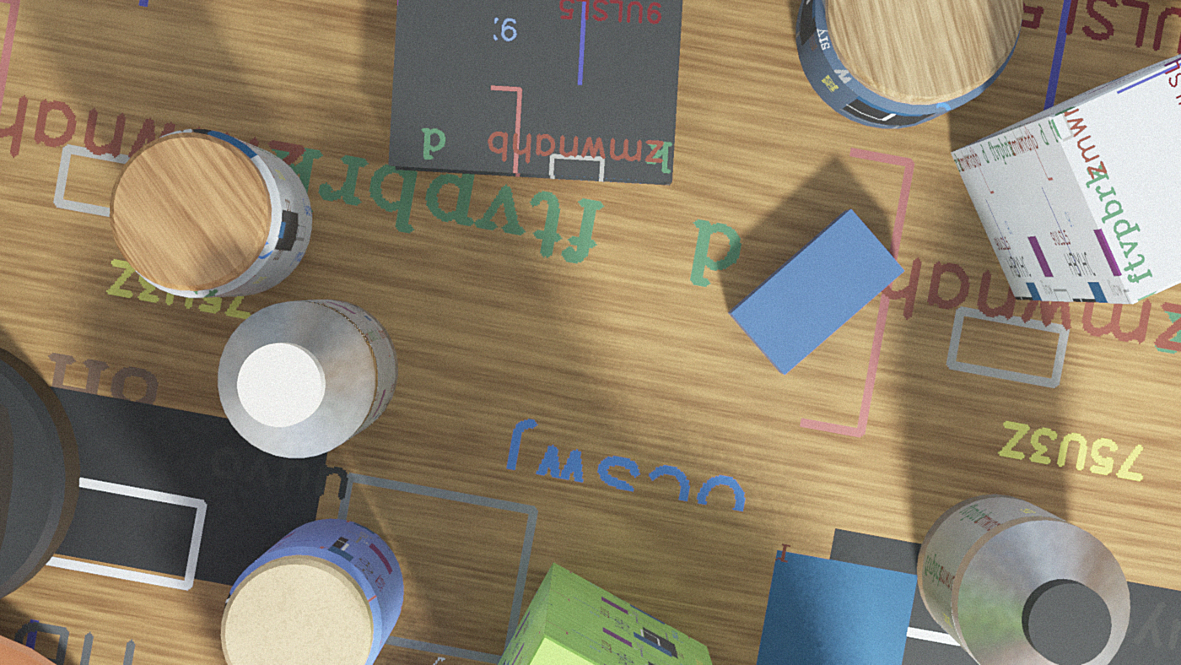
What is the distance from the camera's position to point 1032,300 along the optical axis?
3.124 ft

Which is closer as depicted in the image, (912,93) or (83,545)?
(912,93)

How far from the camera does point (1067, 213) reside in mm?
784

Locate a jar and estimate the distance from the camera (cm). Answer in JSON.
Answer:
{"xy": [315, 599], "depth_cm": 82.9}

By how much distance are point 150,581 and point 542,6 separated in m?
0.296

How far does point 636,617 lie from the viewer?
0.924m

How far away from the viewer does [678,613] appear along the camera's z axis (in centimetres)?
95.5

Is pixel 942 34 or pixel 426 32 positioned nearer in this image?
pixel 942 34

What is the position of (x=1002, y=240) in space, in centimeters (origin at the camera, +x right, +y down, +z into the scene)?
(17.0, -3.8, 92.2)

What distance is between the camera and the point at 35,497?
3.014ft

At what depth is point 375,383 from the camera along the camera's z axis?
0.853 meters

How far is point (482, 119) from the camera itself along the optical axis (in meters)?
0.918

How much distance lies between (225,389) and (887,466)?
0.951ft

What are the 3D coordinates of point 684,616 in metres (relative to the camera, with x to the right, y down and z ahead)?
(0.040, 0.122, 0.955)

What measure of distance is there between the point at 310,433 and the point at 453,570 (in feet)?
0.481

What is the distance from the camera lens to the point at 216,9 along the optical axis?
949 mm

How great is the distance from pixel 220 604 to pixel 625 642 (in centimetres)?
20.7

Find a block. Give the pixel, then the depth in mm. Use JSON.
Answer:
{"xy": [816, 291], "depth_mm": 928}
